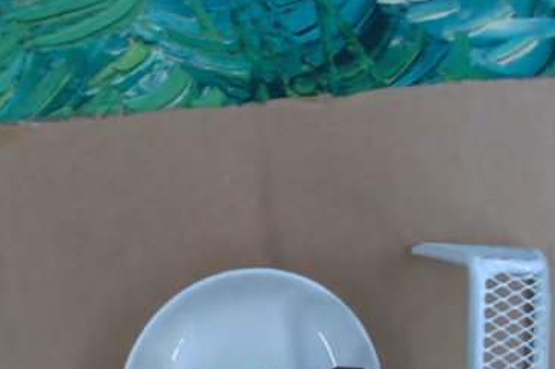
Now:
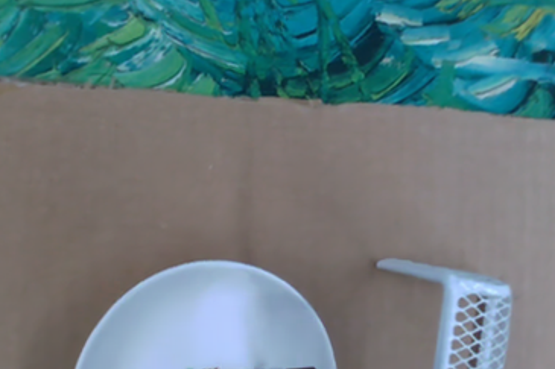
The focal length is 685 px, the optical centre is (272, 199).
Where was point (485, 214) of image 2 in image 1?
[522, 184]
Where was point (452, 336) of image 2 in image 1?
[483, 319]
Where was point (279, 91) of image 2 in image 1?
[287, 92]
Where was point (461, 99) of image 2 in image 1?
[481, 68]
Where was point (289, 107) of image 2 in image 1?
[298, 105]
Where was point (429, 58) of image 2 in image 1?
[440, 32]
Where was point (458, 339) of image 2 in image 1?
[490, 321]
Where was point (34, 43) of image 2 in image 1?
[43, 83]
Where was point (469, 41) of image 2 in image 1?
[481, 8]
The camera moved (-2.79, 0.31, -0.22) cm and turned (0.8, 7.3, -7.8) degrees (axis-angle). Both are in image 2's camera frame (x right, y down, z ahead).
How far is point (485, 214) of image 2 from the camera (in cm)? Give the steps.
Match in image 1: (522, 184)
Lens distortion: small
With the camera's turn undone = (522, 184) rotated by (-0.8, -7.3, 7.8) degrees = (426, 221)
Shift in x = 426 - 485 = -59 px
Pixels from centre = 426 - 272 = 154 px
Depth = (focal length * move right - pixels from centre * move ahead) / shift = (685 * (-2.79) - 154 * (-0.22)) / (-59) = (-1911.15 - (-33.88)) / (-59) = -1877.27 / (-59) = 31.8 cm
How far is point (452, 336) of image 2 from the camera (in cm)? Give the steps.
Match in image 1: (483, 319)
Lens distortion: small
With the camera's turn undone = (483, 319) rotated by (-0.8, -7.3, 7.8) degrees = (373, 346)
Shift in x = 373 - 452 = -79 px
Pixels from centre = 373 - 272 = 101 px
Depth = (focal length * move right - pixels from centre * move ahead) / shift = (685 * (-2.79) - 101 * (-0.22)) / (-79) = (-1911.15 - (-22.22)) / (-79) = -1888.93 / (-79) = 23.9 cm
